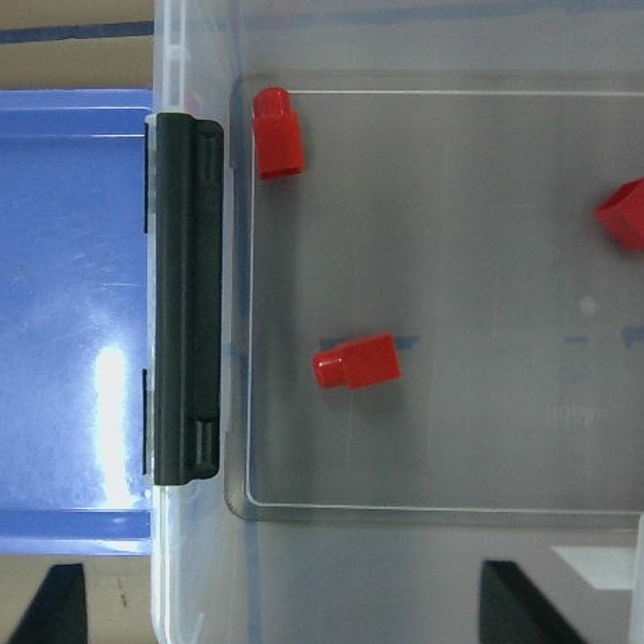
### Tell me how much farther the gripper must advance to line up with the red block located at (362, 362). Answer in millimeters. Just the number.
285

### Horizontal and vertical move so the jaws point at the red block located at (362, 362) in millimeters? Just the number. Count right and up as positive.
73, 10

